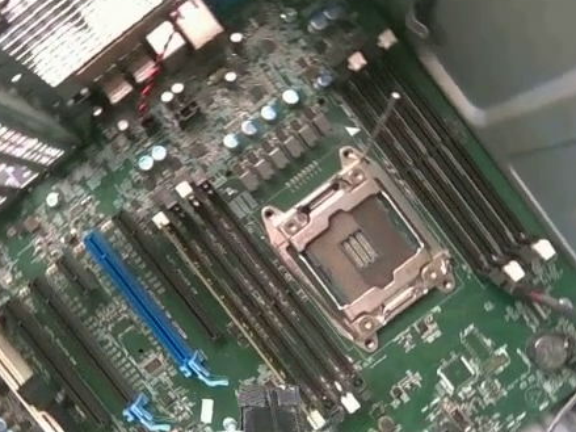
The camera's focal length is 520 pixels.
<question>depth from camera for the point at [381, 184]
1) 0.534 metres
2) 0.302 metres
3) 0.945 metres
4) 1.672 metres</question>
<answer>2)</answer>
<question>Please give distance of the point at [399, 428] from the point at [72, 330].
1) 0.117 metres
2) 0.198 metres</question>
<answer>2)</answer>
<question>How far does the camera sit from the point at [452, 204]?
1) 0.142 metres
2) 0.652 metres
3) 0.304 metres</question>
<answer>3)</answer>
<question>Distance of the point at [528, 128] from the lens?
1) 0.268 metres
2) 0.480 metres
3) 0.861 metres
4) 1.542 metres</question>
<answer>1)</answer>
<question>Could you tell me how far apart the point at [452, 204] and the point at [381, 184] really are?
1) 0.201 metres
2) 0.042 metres
3) 0.440 metres
4) 0.091 metres</question>
<answer>2)</answer>
<question>Judging from the image, how far is the point at [381, 273] from the point at [528, 191]?
1) 0.094 metres
2) 0.051 metres</question>
<answer>1)</answer>
<question>Let me know whether the point at [528, 191] is farther from the camera than 0.72 metres.
1) No
2) Yes</question>
<answer>1)</answer>
<question>The point at [381, 273] is how far from the camera?
1) 0.440 metres
2) 0.645 metres
3) 0.300 metres
4) 0.947 metres</question>
<answer>3)</answer>
